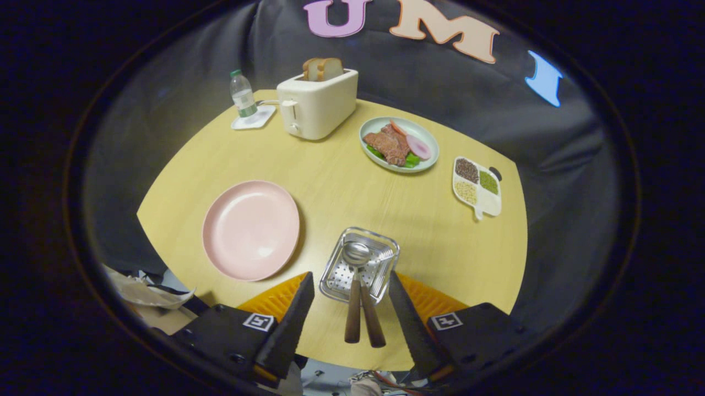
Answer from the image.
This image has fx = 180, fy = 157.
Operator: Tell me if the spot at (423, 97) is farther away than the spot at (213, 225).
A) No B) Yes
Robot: B
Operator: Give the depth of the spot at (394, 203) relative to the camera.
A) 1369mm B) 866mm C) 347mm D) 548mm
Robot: C
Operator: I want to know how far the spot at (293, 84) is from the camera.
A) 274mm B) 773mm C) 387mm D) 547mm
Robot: A
